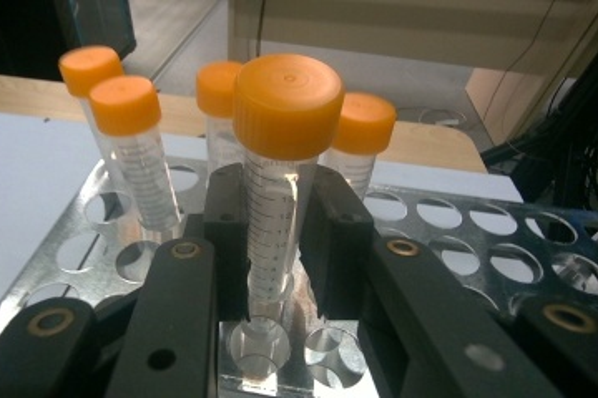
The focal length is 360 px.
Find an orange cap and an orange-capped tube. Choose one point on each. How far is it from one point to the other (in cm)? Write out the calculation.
Orange cap: pixel (123, 98), depth ≈ 10.6 cm
Orange-capped tube: pixel (367, 113), depth ≈ 10.5 cm
Gap across the image ≈ 7.2 cm
Depth gap = 10.6 - 10.5 = 0.1 cm
Total distance = √(gap across the image² + depth gap²) = √(7.2² + 0.1²) = 7.2 cm
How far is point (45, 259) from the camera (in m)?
0.131
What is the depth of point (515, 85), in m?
1.358
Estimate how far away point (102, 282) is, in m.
0.124
